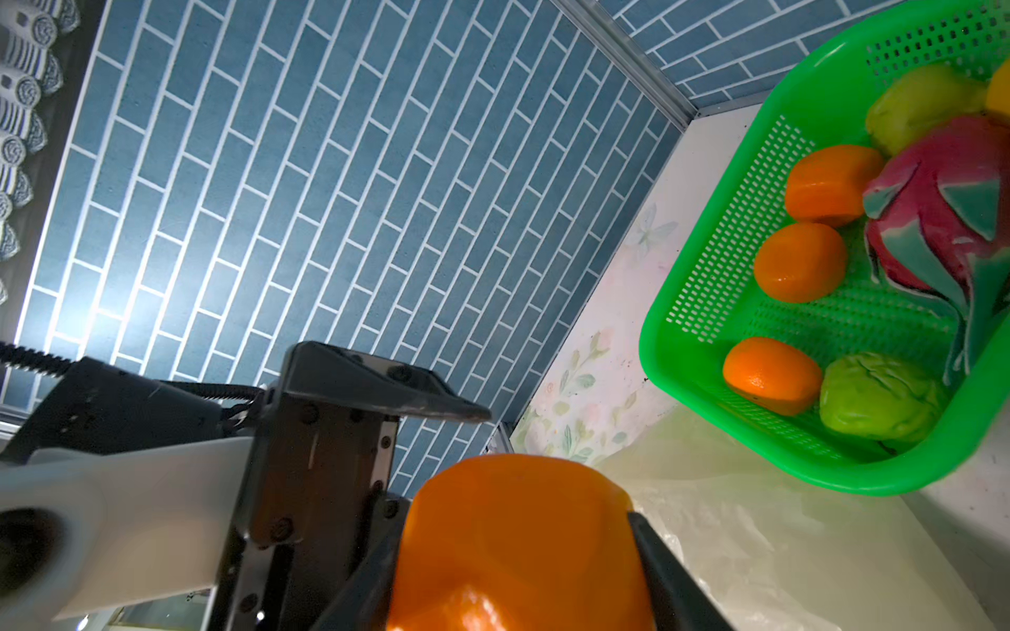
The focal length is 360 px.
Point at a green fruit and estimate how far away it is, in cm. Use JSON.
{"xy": [885, 399], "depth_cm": 24.4}
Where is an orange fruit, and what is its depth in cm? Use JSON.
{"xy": [769, 371], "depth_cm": 31.6}
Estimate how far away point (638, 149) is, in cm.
73.4
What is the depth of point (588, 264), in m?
0.788
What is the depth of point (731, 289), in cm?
41.6
